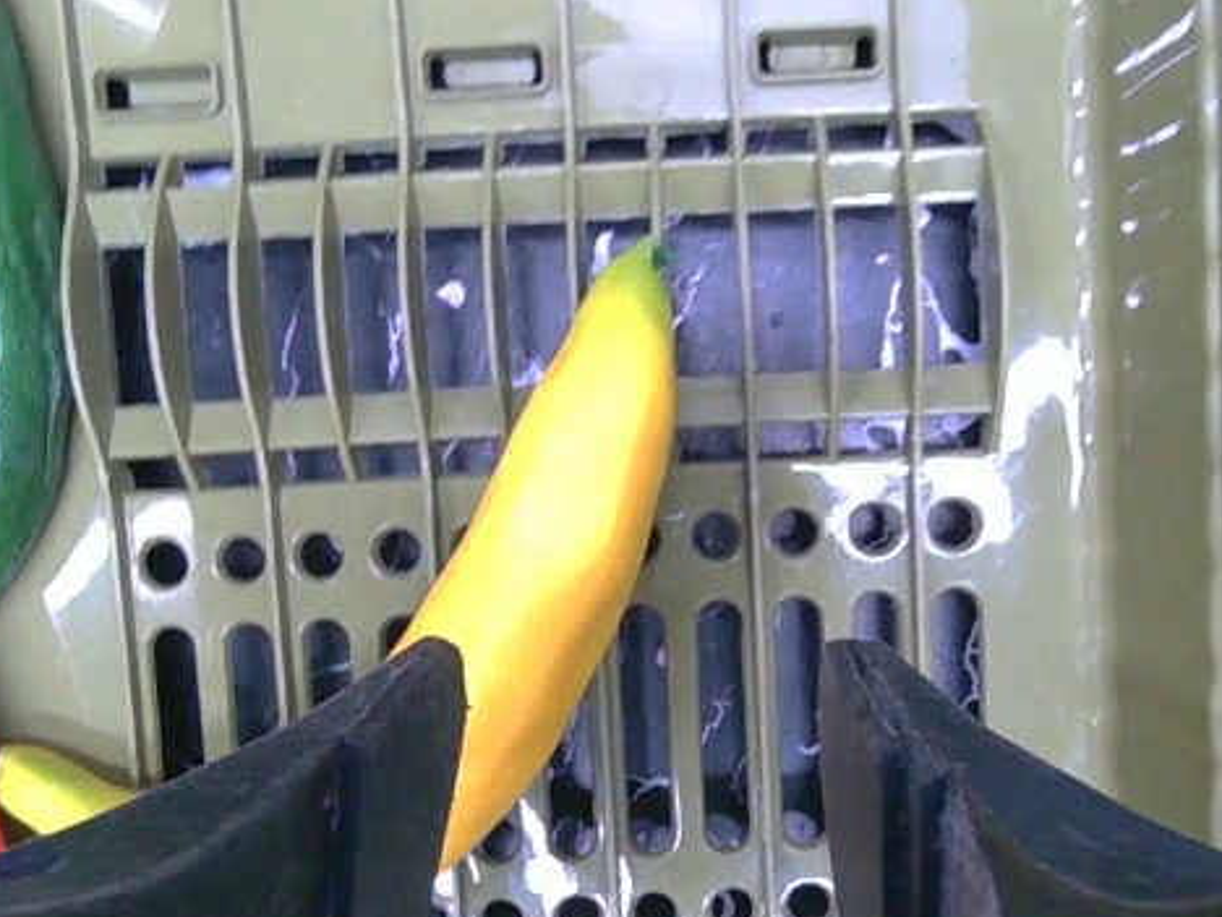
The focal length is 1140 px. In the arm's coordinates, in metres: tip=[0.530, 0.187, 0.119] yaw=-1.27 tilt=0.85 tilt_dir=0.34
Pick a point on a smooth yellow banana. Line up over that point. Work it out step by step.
Smooth yellow banana: pixel (526, 602)
Going straight down, the gripper lands at: (666, 601)
Offset right in the picture ≈ -0.021 m
Offset up in the picture ≈ 0.004 m
Picture right, in the arm's axes = (cos(yaw), sin(yaw)) = (cos(-1.27), sin(-1.27)) = (0.296, -0.955)
Picture up, in the arm's axes = (-sin(yaw), cos(yaw)) = (0.955, 0.296)
Move = offset right × picture right + offset up × picture up = -0.021 × (0.296, -0.955) + 0.004 × (0.955, 0.296) = (-0.002, 0.021) m
New position = tip + move = (0.530, 0.187) + (-0.002, 0.021) = (0.528, 0.208) m
Distance to move = √((-0.002)² + 0.021²) = 0.021 m
Lined up to begin with (within 0.02 m)? 0.021 ≥ 0.02, so no
